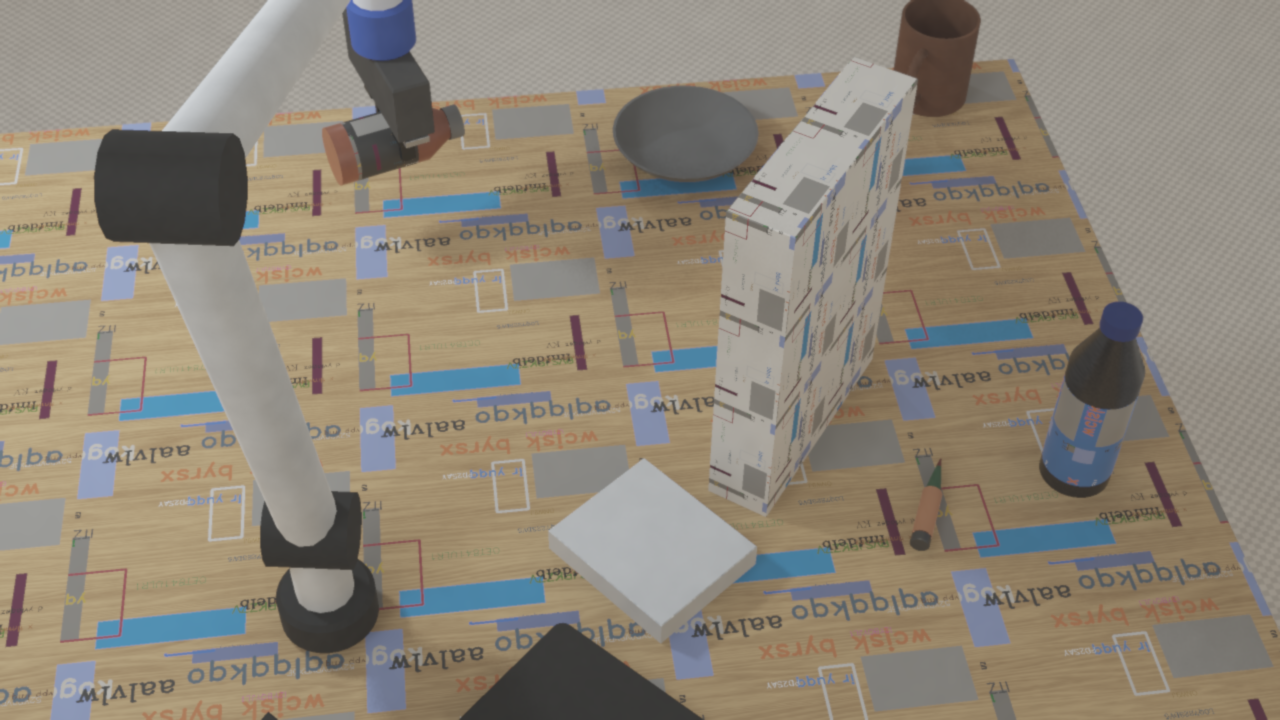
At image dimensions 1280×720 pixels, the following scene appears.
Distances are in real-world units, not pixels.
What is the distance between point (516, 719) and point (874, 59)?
1.950 m

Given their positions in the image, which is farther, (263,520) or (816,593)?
(816,593)

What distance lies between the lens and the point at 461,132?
1512 millimetres

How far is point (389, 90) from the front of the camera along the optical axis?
4.560 feet

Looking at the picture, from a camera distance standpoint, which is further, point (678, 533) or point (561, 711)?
point (678, 533)

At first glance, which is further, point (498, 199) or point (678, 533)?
point (498, 199)

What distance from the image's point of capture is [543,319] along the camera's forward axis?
1.508m

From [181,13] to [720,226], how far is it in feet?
5.707

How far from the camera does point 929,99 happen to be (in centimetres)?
169.3

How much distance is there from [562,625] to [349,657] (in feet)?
0.531

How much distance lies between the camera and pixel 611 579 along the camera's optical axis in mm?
1286

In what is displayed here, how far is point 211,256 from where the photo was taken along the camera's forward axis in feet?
2.865

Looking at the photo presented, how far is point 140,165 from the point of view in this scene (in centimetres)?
82.3

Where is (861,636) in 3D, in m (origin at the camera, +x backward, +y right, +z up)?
(-1.281, 0.169, -0.211)

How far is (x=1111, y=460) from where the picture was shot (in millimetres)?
1349

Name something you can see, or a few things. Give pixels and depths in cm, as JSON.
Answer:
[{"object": "mug", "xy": [938, 56], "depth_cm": 165.4}, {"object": "bowl", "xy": [685, 133], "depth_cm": 168.1}]

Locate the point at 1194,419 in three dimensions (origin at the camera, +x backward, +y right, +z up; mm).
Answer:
(-2370, 782, -84)

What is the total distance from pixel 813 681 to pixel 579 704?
0.176 meters
